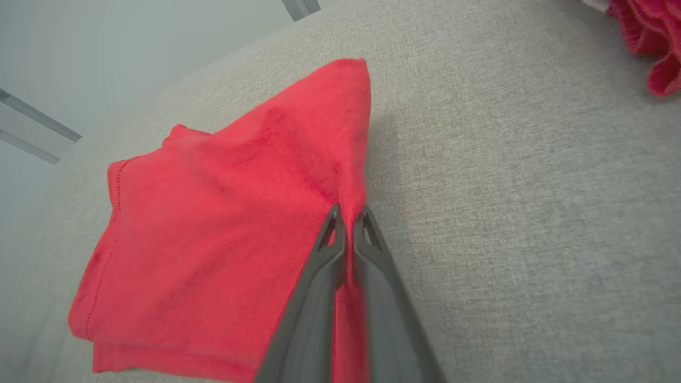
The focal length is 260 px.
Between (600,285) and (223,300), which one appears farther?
(223,300)

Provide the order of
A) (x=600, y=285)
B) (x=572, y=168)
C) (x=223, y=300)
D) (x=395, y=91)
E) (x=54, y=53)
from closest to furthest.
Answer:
(x=600, y=285)
(x=572, y=168)
(x=223, y=300)
(x=395, y=91)
(x=54, y=53)

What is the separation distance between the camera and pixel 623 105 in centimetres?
12.0

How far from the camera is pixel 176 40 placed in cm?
66.0

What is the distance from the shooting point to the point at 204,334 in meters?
0.142

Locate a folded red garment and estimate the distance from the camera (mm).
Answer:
(213, 239), 153 mm

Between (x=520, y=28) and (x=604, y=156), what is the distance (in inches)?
4.14

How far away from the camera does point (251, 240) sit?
0.144 m

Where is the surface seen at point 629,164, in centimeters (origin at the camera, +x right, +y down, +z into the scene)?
(12.7, -1.2, 10.9)

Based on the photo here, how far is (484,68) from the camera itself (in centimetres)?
16.2

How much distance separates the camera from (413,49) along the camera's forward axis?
0.196m

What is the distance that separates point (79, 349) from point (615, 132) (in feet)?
1.267

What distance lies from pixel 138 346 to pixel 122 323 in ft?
0.069

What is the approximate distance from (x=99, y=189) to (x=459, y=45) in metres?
0.405

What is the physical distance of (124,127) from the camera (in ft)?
1.248

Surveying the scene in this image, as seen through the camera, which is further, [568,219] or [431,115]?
[431,115]

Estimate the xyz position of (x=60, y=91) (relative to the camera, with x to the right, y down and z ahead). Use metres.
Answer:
(-0.903, -0.320, 0.798)

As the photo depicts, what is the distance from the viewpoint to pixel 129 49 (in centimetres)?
68.0
